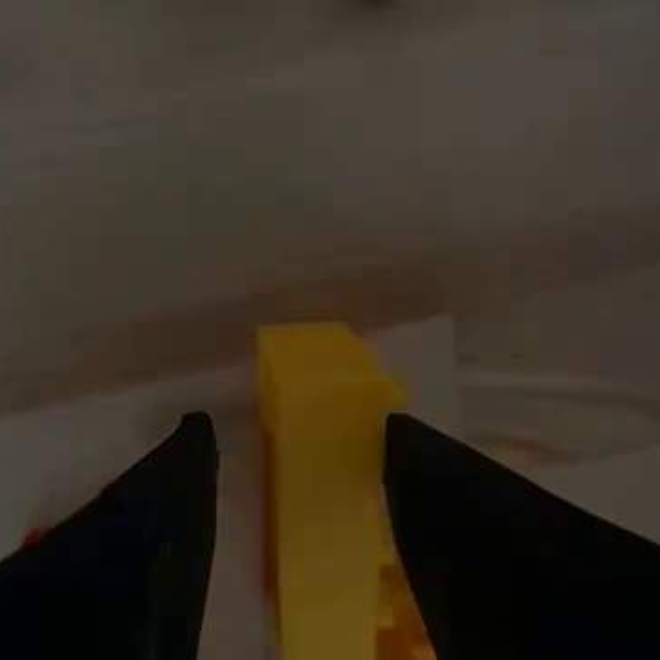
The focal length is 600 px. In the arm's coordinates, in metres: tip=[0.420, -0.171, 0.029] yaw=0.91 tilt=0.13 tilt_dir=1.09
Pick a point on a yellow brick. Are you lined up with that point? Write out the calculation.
Yellow brick: at (319, 479)
Where the gripper would land: (304, 439)
Error right in the picture ≈ 0.001 m
Error up in the picture ≈ -0.005 m
Picture right, in the arm's axes = (cos(yaw), sin(yaw)) = (cos(0.91), sin(0.91)) = (0.614, 0.790)
Picture up, in the arm's axes = (-sin(yaw), cos(yaw)) = (-0.790, 0.614)
Move = error right × picture right + error up × picture up = 0.001 × (0.614, 0.790) + (-0.005) × (-0.790, 0.614) = (0.005, -0.002) m
New position = tip + move = (0.420, -0.171) + (0.005, -0.002) = (0.425, -0.173) m
Distance to move = √(0.005² + (-0.002)²) = 0.005 m
Lined up (within 0.02 m)? 0.005 < 0.02, so yes
